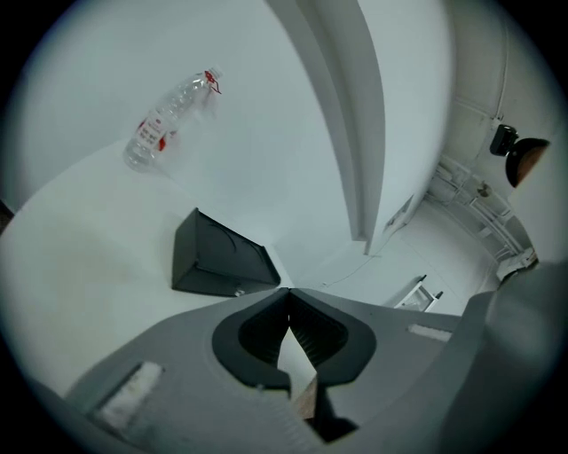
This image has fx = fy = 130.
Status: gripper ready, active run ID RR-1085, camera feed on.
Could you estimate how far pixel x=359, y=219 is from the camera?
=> Estimated at 115.6 cm.
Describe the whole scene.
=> A wide fisheye view looks past a gripper with dark fingers toward a white surface. A clear bottle with a red and white label and a dark, box-shaped object are on it. To the right there are pale walls, a dark lamp-like fixture and a ceiling with exposed pipes.
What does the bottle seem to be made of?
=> Clear plastic
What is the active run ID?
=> RR-1085
